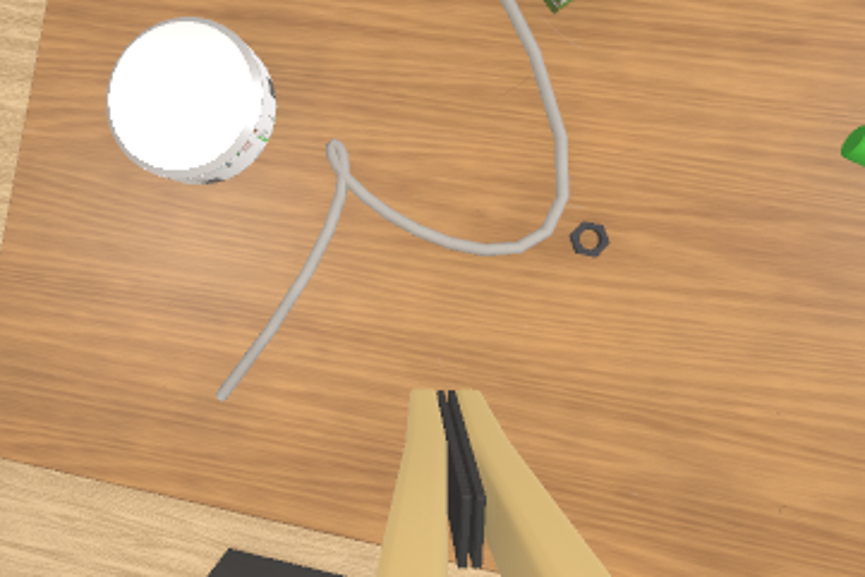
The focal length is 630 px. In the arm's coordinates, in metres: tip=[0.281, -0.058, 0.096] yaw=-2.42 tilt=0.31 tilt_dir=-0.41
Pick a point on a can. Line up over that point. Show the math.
Can: pixel (190, 101)
Going straight down, the gripper lands at: (447, 329)
Offset right in the picture ≈ -0.130 m
Offset up in the picture ≈ 0.114 m
Picture right, in the arm's axes = (cos(yaw), sin(yaw)) = (cos(-2.42), sin(-2.42)) = (-0.751, -0.661)
Picture up, in the arm's axes = (-sin(yaw), cos(yaw)) = (0.661, -0.751)
Move = offset right × picture right + offset up × picture up = -0.130 × (-0.751, -0.661) + 0.114 × (0.661, -0.751) = (0.173, 0.000) m
Target = tip + move = (0.281, -0.058) + (0.173, 0.000) = (0.454, -0.058) m
Distance to move = √(0.173² + 0.000²) = 0.173 m
Lined up already (within 0.02 m)? 0.173 ≥ 0.02, so no
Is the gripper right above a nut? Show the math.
Nut: pixel (600, 233)
Going straight down, the gripper lands at: (447, 329)
Offset right in the picture ≈ 0.075 m
Offset up in the picture ≈ 0.051 m
Picture right, in the arm's axes = (cos(yaw), sin(yaw)) = (cos(-2.42), sin(-2.42)) = (-0.751, -0.661)
Picture up, in the arm's axes = (-sin(yaw), cos(yaw)) = (0.661, -0.751)
Move = offset right × picture right + offset up × picture up = 0.075 × (-0.751, -0.661) + 0.051 × (0.661, -0.751) = (-0.023, -0.088) m
Target = tip + move = (0.281, -0.058) + (-0.023, -0.088) = (0.258, -0.146) m
Distance to move = √((-0.023)² + (-0.088)²) = 0.091 m
Lined up (within 0.02 m)? 0.091 ≥ 0.02, so no
